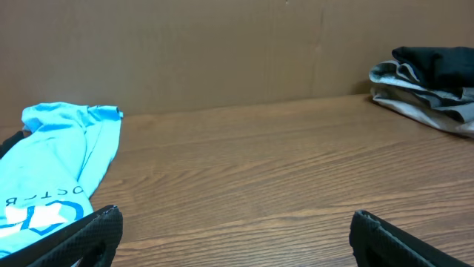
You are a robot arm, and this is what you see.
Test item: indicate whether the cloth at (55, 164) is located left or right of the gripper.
Left
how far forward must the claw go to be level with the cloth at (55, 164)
240 mm
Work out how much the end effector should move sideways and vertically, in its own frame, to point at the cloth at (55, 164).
284 mm to the left / 133 mm down
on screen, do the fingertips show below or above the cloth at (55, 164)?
Below
